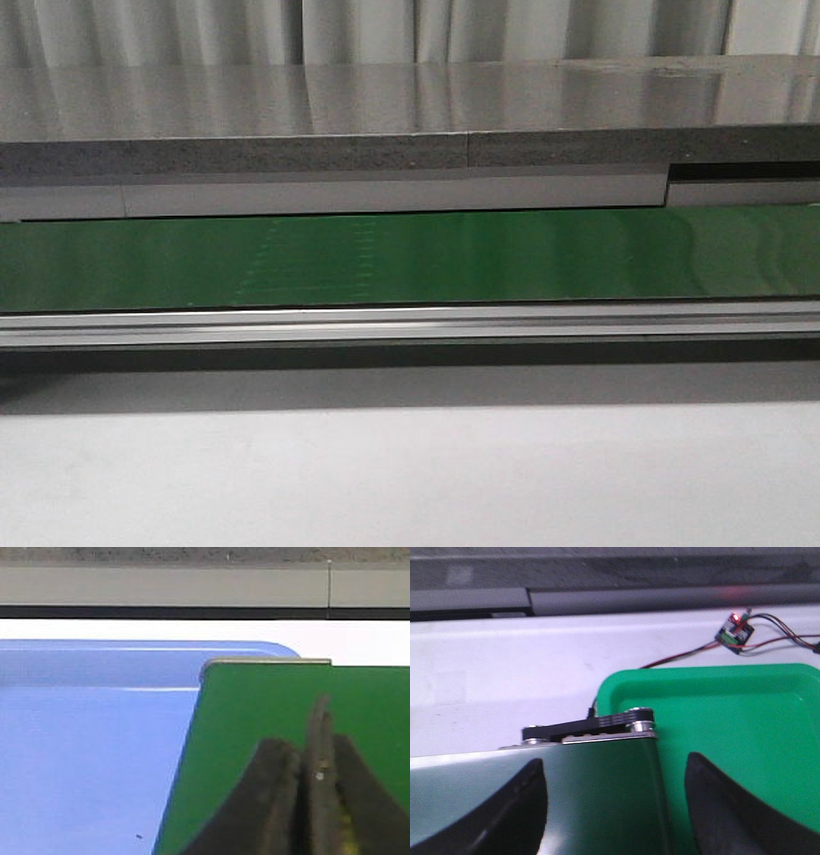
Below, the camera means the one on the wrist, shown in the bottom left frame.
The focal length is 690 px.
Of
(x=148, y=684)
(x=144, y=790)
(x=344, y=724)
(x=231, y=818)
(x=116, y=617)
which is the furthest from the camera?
(x=116, y=617)

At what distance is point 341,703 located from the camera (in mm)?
384

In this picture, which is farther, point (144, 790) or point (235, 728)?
point (144, 790)

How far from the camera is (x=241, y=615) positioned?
0.59 m

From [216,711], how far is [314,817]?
0.29 meters

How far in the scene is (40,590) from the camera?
1.971 feet

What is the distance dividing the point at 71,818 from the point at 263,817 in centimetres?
35.2

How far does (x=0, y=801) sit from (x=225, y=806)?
37.4 centimetres

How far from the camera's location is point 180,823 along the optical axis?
327 millimetres

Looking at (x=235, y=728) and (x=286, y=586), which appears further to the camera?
(x=286, y=586)

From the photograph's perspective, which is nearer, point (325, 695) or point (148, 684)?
point (325, 695)

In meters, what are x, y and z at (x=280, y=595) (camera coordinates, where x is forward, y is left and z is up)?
(0.569, -0.062, 0.087)

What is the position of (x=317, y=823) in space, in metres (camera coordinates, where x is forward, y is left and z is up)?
(0.096, -0.015, -0.017)

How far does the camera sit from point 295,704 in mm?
387

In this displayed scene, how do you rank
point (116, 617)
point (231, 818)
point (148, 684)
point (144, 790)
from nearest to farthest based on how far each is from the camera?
point (231, 818), point (144, 790), point (148, 684), point (116, 617)

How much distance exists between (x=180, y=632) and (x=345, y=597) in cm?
14.0

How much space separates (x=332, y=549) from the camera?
53.5cm

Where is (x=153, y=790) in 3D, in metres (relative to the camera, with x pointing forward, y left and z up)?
(0.436, 0.030, -0.053)

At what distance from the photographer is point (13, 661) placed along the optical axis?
525 mm

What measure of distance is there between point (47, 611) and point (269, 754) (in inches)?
21.05

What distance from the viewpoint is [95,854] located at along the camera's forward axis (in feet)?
1.32

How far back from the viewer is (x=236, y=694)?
397 mm

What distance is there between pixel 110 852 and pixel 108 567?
0.26 meters
